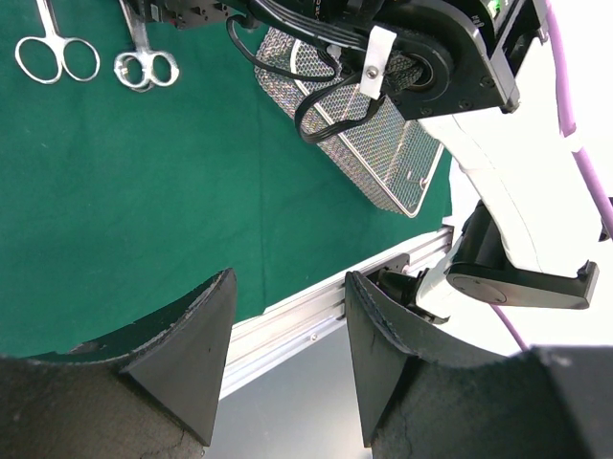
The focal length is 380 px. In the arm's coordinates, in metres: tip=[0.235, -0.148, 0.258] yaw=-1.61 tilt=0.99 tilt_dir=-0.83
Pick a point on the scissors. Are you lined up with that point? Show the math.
Scissors: at (52, 38)
Where the gripper would land if lowered vertically: (85, 202)
Offset right in the image ≈ -0.009 m
Offset up in the image ≈ 0.123 m
Image right, in the arm's axes = (cos(yaw), sin(yaw)) = (cos(-1.61), sin(-1.61)) = (-0.039, -0.999)
Image up, in the arm's axes = (-sin(yaw), cos(yaw)) = (0.999, -0.039)
Move = offset right · image right + offset up · image up = -0.009 · (-0.039, -0.999) + 0.123 · (0.999, -0.039) = (0.123, 0.004) m
Goal = tip + move = (0.235, -0.148) + (0.123, 0.004) = (0.358, -0.144) m
Distance to move = √(0.123² + 0.004²) = 0.123 m
Lined up (within 0.02 m)? 0.123 ≥ 0.02, so no
